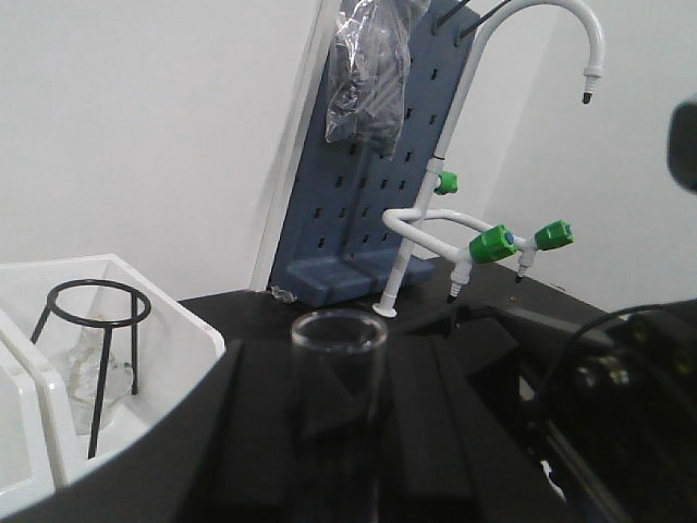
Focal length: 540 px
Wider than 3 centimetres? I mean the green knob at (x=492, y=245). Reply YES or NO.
YES

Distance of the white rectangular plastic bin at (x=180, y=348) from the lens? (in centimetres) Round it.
roughly 49 centimetres

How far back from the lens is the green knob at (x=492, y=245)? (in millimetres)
roughly 673 millimetres

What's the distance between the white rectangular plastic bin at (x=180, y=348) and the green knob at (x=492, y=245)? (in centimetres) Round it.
roughly 39 centimetres

